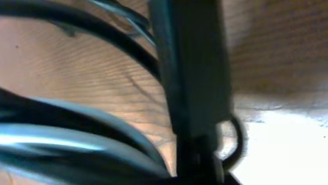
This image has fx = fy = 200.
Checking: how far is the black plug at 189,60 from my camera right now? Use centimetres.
6.5 centimetres

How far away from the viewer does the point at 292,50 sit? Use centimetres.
9.3 centimetres

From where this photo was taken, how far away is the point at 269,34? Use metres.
0.097 metres

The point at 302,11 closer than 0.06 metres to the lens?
no

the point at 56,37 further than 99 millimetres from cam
yes

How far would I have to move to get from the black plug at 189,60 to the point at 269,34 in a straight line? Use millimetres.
58 millimetres

